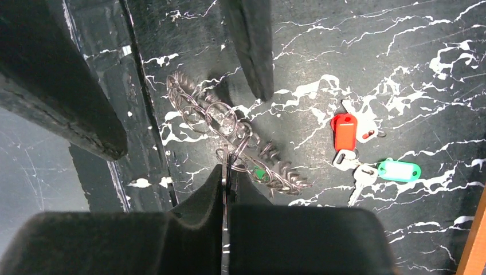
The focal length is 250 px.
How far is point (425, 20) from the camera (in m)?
0.248
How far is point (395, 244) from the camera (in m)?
0.302
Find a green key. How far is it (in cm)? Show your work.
Pixel: (397, 171)
Endpoints: (378, 166), (419, 175)
Span in the image = sqrt((419 - 378)**2 + (175 - 166)**2) = 42 px
Real span ~ 4.9 cm
Distance = focal length * real span / span in the image = 250 * 4.9 / 42 = 29.2 cm
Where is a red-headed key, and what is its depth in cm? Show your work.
Pixel: (343, 121)
Endpoints: (344, 114), (344, 149)
Span in the image = 149 - 114 = 35 px
Real span ~ 4.0 cm
Distance = focal length * real span / span in the image = 250 * 4.0 / 35 = 28.6 cm
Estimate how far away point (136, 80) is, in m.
0.295
